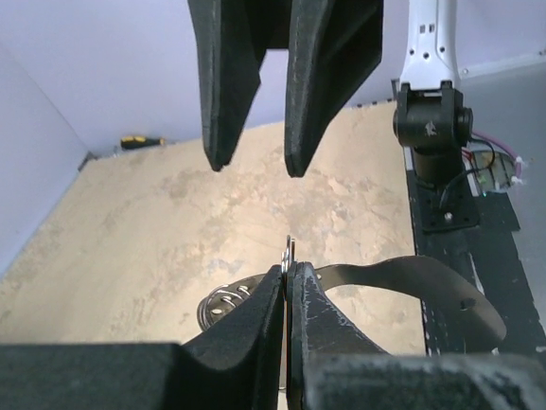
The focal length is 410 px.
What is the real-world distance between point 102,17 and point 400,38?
0.550 metres

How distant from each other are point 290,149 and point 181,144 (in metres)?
0.788

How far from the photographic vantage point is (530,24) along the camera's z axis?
647 mm

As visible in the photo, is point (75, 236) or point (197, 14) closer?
point (197, 14)

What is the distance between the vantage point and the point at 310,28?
5.11 inches

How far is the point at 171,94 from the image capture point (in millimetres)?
879

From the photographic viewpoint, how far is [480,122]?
0.607 metres

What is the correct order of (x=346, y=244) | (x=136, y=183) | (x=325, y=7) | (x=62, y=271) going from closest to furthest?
(x=325, y=7), (x=346, y=244), (x=62, y=271), (x=136, y=183)

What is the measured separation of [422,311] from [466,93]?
0.422m

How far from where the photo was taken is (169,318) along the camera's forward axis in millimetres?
559

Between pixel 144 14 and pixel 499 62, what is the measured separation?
65.1 centimetres

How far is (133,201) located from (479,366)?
810mm

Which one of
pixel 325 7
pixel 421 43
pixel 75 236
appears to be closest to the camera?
pixel 325 7

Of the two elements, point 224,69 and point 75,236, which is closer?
point 224,69

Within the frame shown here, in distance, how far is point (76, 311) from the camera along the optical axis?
0.632m

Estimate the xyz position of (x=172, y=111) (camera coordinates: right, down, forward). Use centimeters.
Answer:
(-21.4, -20.3, 90.8)

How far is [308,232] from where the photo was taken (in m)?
0.581

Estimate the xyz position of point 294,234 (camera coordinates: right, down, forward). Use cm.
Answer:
(3.3, 4.2, 58.9)

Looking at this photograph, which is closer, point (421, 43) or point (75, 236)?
point (421, 43)

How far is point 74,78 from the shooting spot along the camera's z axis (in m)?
0.892

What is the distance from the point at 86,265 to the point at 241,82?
644 millimetres

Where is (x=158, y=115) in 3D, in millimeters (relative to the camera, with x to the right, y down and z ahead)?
(-249, -196, 927)

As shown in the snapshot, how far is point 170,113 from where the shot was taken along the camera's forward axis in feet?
3.000
